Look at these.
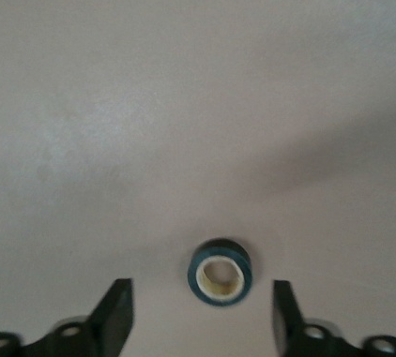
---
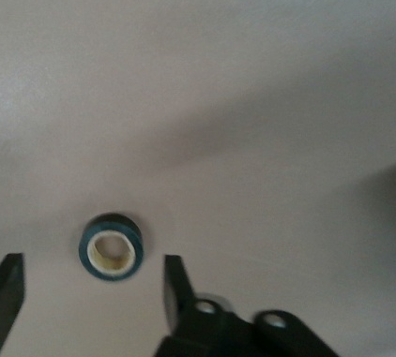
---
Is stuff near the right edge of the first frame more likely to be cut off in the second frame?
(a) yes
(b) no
b
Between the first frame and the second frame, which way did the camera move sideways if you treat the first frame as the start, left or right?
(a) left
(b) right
b
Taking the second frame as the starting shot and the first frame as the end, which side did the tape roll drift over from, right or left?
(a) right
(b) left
b
